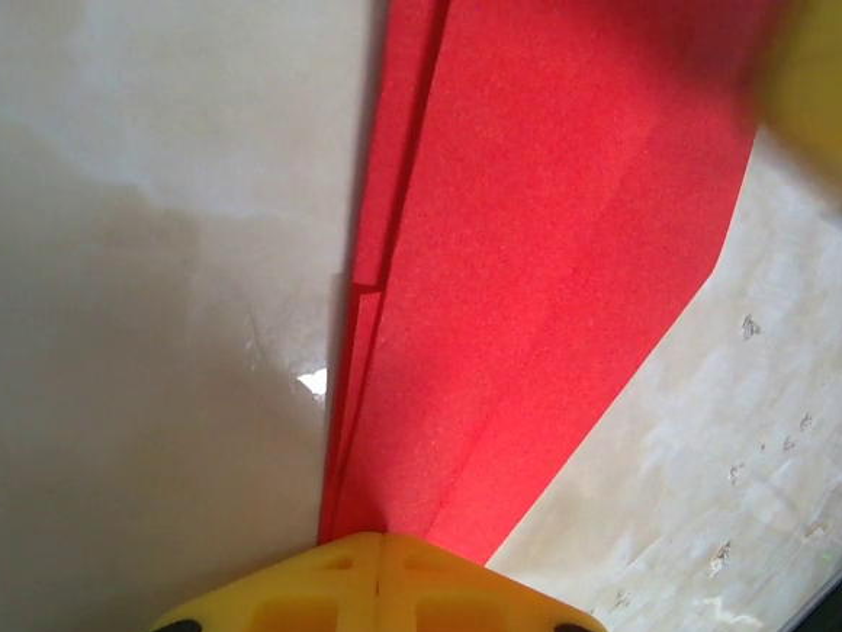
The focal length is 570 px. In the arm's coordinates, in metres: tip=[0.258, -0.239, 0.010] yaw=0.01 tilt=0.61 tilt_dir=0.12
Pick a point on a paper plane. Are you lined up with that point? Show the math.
Paper plane: pixel (527, 262)
Going straight down, the gripper lands at: (374, 559)
Gap right in the image ~ 0.025 m
Gap up in the image ~ 0.048 m
Image right, in the arm's axes = (cos(yaw), sin(yaw)) = (cos(0.01), sin(0.01)) = (1.000, 0.010)
Image up, in the arm's axes = (-sin(yaw), cos(yaw)) = (-0.010, 1.000)
Move = gap right * image right + gap up * image up = 0.025 * (1.000, 0.010) + 0.048 * (-0.010, 1.000) = (0.025, 0.048) m
Target = tip + move = (0.258, -0.239) + (0.025, 0.048) = (0.283, -0.191) m
Distance to move = sqrt(0.025**2 + 0.048**2) = 0.054 m
Lined up (within 0.02 m)? 0.054 >= 0.02, so no
